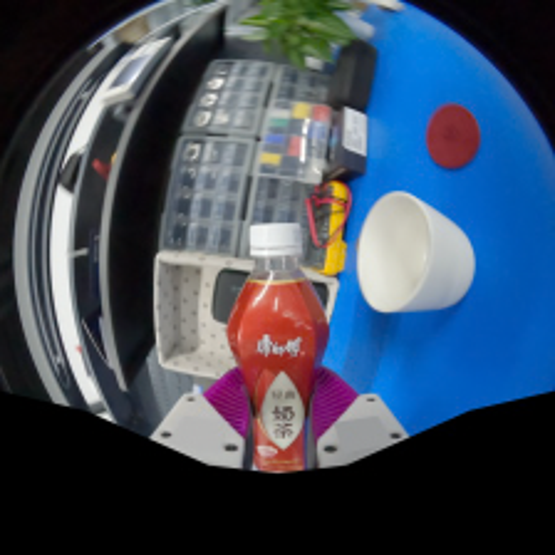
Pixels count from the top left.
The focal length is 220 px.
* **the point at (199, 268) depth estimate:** 44.1cm
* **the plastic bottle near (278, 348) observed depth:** 9.4cm
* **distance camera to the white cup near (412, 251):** 17.7cm
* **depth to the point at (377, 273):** 17.7cm
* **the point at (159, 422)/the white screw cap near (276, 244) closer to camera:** the white screw cap near (276, 244)
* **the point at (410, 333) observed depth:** 20.2cm
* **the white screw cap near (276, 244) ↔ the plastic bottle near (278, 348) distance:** 4.7cm
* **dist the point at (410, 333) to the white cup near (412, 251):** 9.2cm
